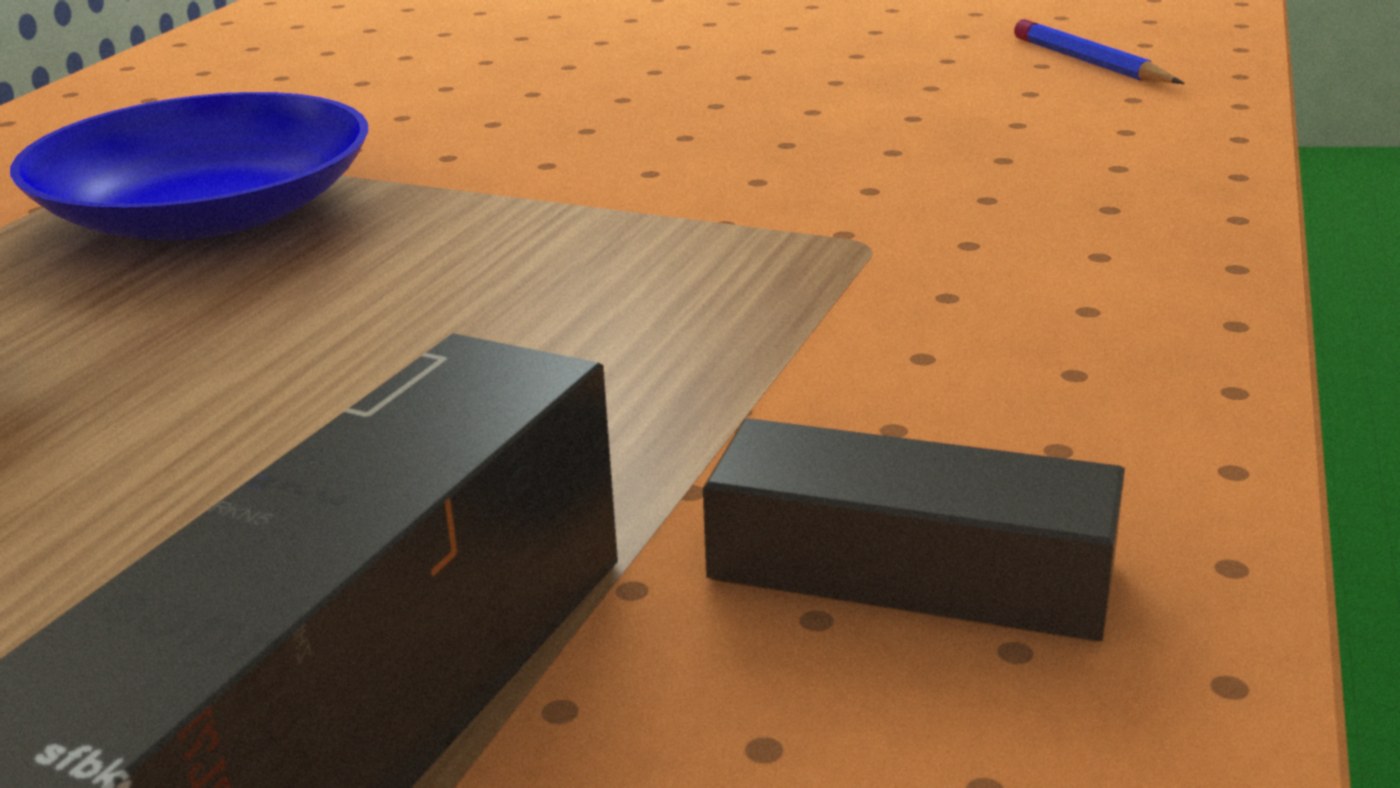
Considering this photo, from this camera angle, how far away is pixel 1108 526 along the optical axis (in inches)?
11.70

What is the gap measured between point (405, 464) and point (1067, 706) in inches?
5.25

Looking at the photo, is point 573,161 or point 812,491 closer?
point 812,491

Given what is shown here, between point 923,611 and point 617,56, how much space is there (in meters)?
0.44

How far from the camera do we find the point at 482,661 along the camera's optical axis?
28.9 centimetres

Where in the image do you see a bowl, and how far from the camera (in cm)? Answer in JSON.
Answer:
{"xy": [192, 163], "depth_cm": 56.5}

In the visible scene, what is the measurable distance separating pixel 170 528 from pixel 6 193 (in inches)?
10.52

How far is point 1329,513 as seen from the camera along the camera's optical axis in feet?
5.91

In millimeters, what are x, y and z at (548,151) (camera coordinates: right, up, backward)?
(-58, 93, -581)

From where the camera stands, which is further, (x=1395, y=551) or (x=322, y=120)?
(x=1395, y=551)

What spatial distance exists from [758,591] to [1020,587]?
5.6 cm

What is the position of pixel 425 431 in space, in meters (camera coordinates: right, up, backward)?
(-0.052, -0.007, -0.288)

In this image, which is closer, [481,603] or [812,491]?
[481,603]

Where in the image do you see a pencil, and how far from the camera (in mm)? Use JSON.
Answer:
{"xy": [1092, 52], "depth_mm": 651}

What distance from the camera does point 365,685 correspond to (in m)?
0.26

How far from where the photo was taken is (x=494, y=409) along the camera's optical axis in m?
0.29

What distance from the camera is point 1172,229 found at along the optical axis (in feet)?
1.61

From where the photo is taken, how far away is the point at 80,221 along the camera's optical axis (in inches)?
19.21

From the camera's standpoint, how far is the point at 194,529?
26.0 cm
